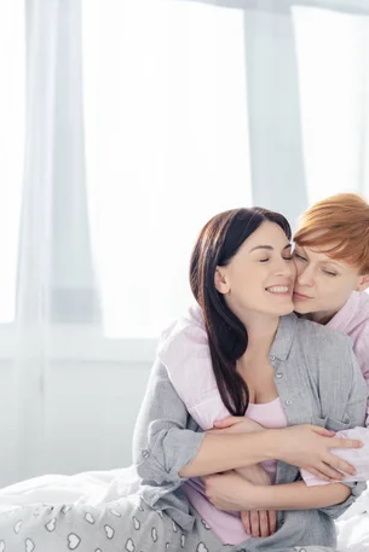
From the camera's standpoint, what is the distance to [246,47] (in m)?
2.95

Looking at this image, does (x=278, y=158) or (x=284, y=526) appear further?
(x=278, y=158)

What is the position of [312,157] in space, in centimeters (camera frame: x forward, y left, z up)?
(301, -41, 38)

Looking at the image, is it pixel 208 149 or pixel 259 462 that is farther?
pixel 208 149

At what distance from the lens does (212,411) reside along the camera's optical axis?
5.44 feet

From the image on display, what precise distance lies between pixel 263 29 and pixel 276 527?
70.3 inches

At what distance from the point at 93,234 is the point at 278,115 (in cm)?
71

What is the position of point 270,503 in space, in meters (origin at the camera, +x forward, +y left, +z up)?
(1.59, -0.15, -0.39)

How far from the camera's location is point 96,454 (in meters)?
2.85

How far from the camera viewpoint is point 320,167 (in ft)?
9.89

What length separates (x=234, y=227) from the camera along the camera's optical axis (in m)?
1.69

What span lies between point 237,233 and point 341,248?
188mm

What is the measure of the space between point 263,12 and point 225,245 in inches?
58.7

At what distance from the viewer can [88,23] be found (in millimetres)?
2819

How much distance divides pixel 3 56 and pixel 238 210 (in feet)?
4.40

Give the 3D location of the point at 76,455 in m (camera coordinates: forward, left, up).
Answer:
(2.84, 0.33, -0.55)

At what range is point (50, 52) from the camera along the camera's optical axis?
276 centimetres

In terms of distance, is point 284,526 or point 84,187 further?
point 84,187

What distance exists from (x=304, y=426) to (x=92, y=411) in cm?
134

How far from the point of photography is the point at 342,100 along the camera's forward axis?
3.03 metres

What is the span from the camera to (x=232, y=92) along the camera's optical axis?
2928mm
